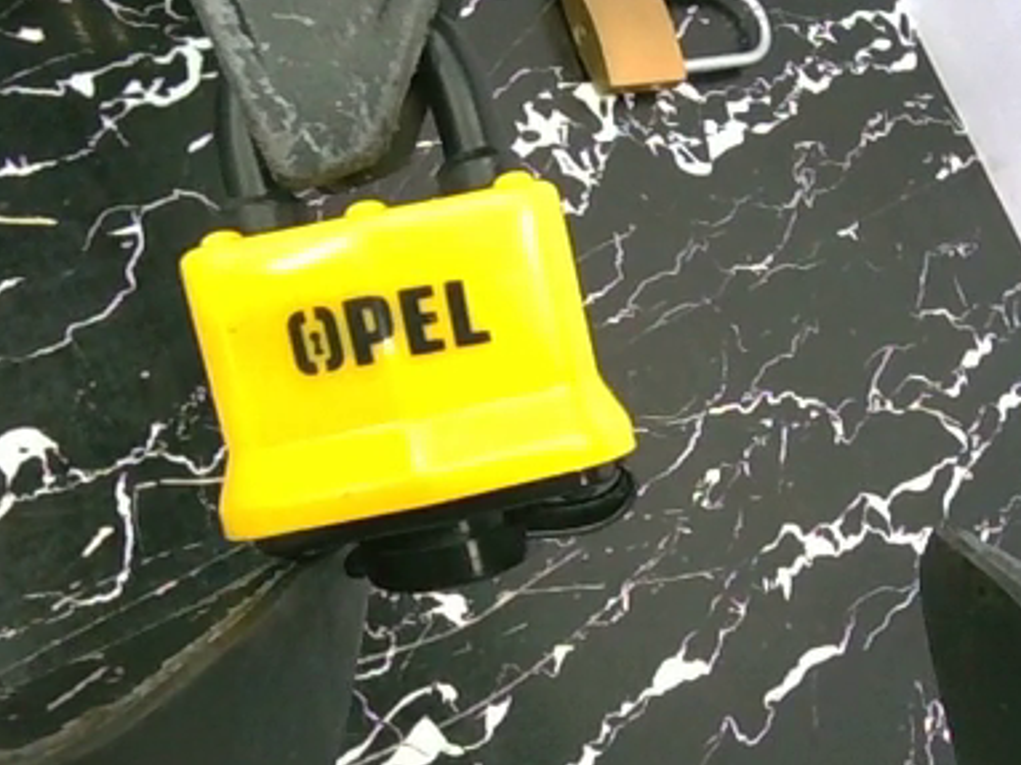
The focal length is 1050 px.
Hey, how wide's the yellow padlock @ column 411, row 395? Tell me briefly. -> Maybe 0.043 m.
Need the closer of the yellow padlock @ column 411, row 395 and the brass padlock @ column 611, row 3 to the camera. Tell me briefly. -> the yellow padlock
